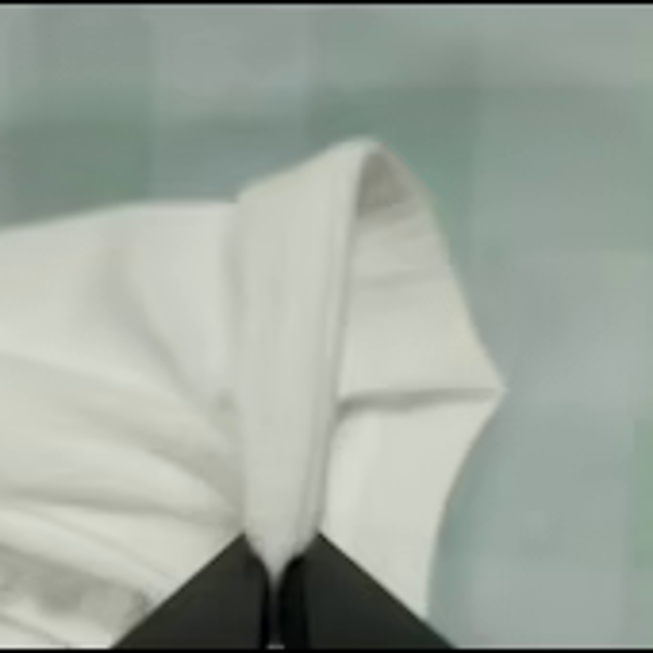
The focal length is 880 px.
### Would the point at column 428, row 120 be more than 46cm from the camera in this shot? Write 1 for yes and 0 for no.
0

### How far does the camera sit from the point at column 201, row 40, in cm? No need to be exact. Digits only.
22

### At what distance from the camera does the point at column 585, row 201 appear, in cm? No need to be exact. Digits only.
21

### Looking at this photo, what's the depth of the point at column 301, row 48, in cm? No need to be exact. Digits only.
21

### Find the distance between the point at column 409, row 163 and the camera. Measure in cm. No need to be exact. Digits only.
21

